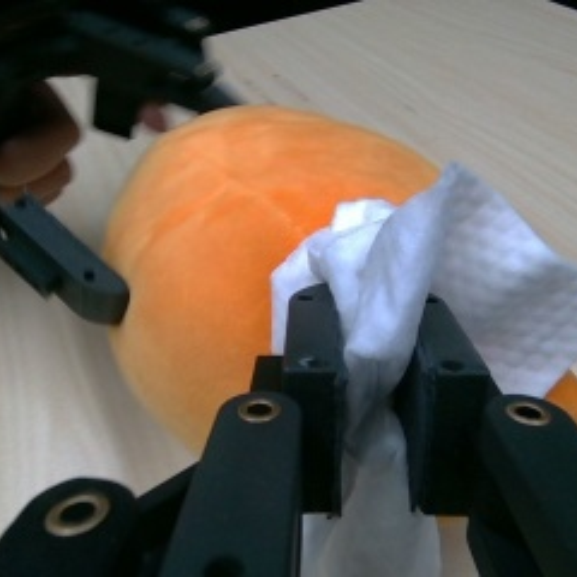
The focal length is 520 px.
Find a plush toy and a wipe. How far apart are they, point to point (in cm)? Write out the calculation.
Plush toy: at (241, 181), depth: about 13.3 cm
Wipe: at (496, 284), depth: about 10.4 cm
Gap in the image plane: about 6.0 cm
Depth gap = 13.3 - 10.4 = 2.9 cm
Straight-line distance = sqrt(gap in the image plane^2 + depth gap^2) = sqrt(6.0^2 + 2.9^2) = 6.7 cm
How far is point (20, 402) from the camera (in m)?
0.22
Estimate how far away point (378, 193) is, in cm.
13.2
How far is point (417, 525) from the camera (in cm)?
8.6
